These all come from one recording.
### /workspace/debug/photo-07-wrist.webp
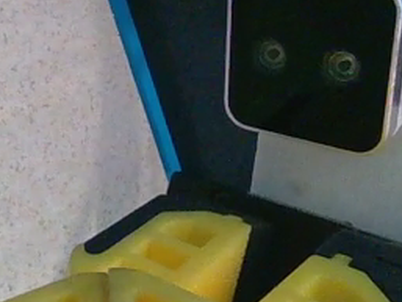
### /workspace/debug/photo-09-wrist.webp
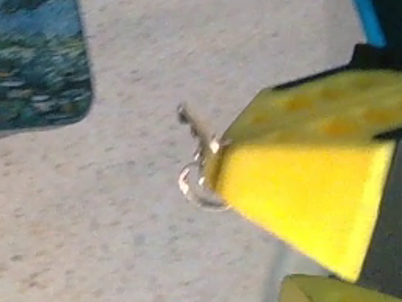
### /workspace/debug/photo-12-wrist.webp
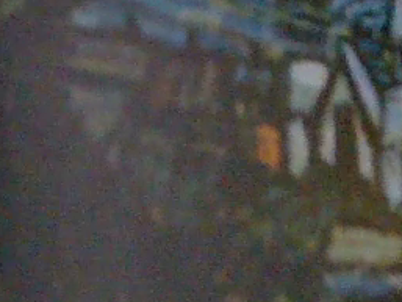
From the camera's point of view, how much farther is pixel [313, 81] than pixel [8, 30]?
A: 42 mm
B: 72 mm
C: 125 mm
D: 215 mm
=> A
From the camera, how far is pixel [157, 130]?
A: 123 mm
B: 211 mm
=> A
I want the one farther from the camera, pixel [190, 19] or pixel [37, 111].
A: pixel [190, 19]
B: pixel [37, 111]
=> A
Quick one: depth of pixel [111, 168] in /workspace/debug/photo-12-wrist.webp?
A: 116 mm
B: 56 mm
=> A
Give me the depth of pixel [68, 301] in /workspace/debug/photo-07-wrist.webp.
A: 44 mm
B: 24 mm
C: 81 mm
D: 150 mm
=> C
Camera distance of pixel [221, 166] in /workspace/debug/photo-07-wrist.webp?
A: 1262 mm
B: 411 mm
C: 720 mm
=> C
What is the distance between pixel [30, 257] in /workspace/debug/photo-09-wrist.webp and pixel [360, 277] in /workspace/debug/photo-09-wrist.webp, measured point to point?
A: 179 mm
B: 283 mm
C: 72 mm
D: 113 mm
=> A
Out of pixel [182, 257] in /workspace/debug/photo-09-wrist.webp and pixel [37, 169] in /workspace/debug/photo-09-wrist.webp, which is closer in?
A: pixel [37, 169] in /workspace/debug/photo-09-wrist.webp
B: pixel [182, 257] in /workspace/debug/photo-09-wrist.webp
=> A
